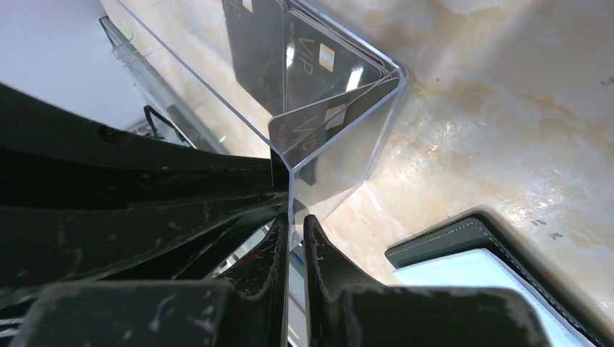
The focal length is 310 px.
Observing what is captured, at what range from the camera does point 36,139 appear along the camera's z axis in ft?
0.269

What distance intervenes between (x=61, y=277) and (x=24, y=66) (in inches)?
24.67

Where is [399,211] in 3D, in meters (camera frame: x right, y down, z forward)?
(0.054, 0.021, 0.184)

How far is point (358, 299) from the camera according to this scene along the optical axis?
0.105 feet

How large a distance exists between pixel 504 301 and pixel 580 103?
0.263 feet

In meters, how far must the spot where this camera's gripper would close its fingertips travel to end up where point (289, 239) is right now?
0.042

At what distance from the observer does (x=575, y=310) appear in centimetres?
12.6

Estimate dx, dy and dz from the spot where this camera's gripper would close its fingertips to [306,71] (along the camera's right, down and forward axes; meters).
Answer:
(0.004, -0.071, 0.004)

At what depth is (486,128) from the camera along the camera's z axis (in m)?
0.108

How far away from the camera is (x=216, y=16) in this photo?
208 millimetres

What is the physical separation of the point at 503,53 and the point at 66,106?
740mm

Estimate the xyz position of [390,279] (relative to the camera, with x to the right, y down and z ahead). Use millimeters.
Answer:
(68, 85, 254)

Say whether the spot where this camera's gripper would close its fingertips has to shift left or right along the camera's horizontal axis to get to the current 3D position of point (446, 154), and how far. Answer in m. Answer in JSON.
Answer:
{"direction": "right", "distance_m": 0.062}

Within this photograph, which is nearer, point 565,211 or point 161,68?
point 565,211

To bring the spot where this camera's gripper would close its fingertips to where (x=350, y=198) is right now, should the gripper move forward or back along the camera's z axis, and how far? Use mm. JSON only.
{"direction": "forward", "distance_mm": 73}

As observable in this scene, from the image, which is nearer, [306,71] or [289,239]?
[289,239]

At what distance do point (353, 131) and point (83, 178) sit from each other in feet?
0.293

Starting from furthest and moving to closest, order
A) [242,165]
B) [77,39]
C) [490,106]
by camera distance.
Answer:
1. [77,39]
2. [242,165]
3. [490,106]

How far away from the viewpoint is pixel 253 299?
0.041 m

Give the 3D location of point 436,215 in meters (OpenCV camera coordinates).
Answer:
(0.066, 0.021, 0.160)

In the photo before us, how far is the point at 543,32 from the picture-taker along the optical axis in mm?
80

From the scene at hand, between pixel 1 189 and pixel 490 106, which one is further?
pixel 490 106

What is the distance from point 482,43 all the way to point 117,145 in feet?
0.389

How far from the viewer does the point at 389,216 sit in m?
0.195

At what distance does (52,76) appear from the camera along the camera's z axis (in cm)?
54.7

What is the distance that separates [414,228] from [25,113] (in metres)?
0.177

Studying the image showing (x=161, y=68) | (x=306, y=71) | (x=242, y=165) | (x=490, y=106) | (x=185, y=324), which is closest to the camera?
(x=185, y=324)
